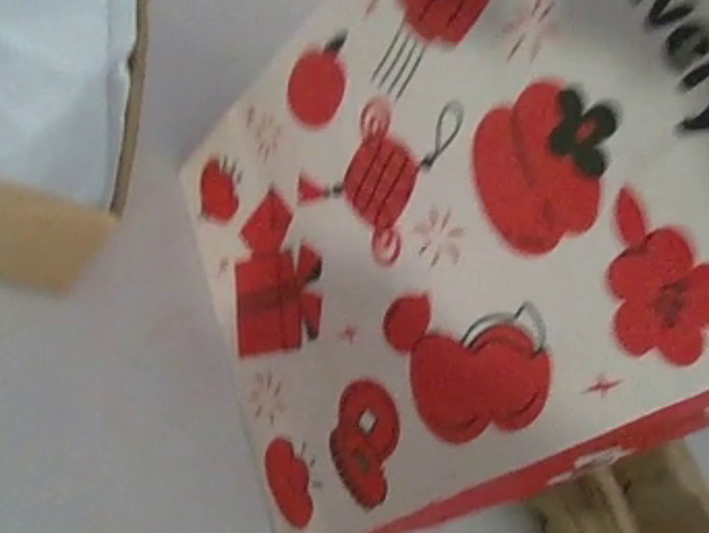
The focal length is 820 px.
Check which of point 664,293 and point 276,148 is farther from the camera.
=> point 276,148
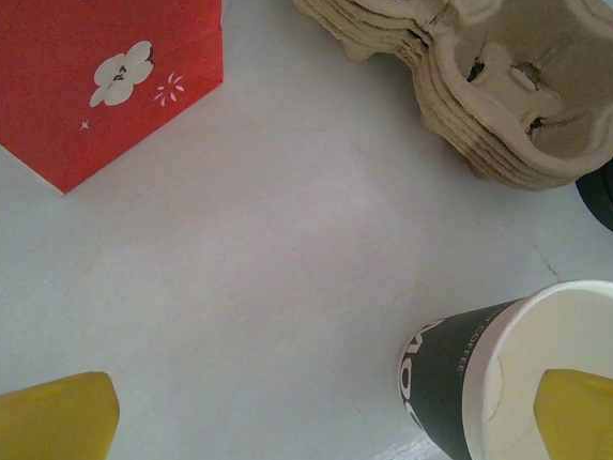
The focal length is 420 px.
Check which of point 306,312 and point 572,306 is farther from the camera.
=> point 306,312
